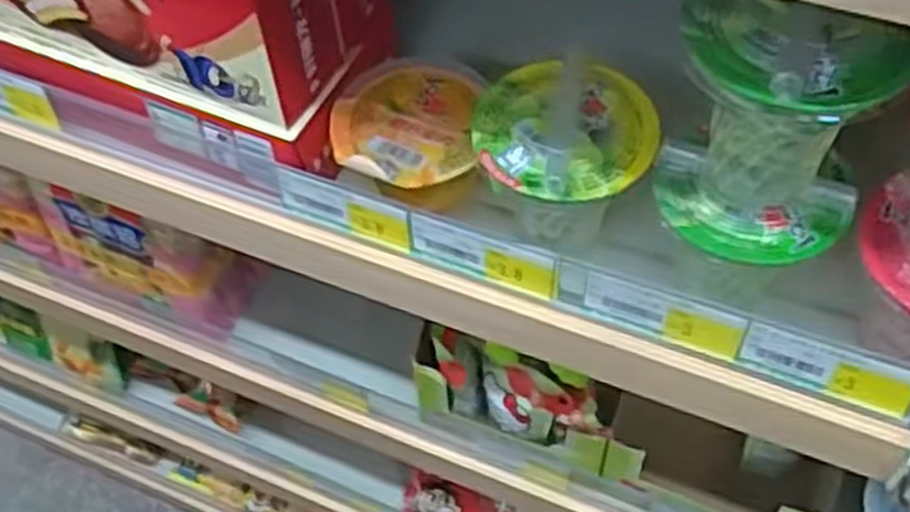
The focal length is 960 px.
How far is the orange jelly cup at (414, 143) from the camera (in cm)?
52.4
